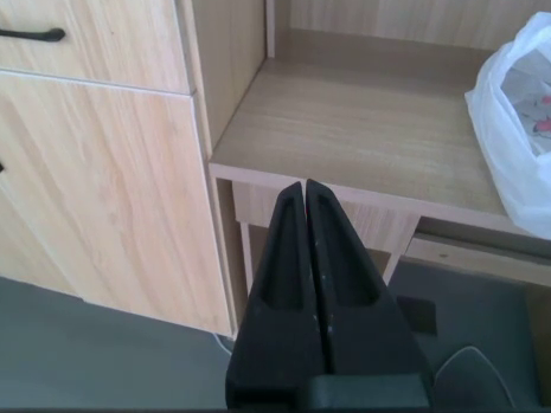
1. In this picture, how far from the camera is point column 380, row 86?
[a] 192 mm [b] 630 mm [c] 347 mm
[b]
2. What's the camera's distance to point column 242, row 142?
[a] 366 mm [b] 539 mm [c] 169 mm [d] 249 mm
[b]
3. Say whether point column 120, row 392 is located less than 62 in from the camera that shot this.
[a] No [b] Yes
[b]
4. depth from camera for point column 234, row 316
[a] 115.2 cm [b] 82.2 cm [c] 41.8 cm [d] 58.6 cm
[b]
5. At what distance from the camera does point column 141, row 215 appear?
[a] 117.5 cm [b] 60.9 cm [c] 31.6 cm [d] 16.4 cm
[b]
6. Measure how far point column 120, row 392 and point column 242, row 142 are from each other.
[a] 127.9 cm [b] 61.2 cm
[b]
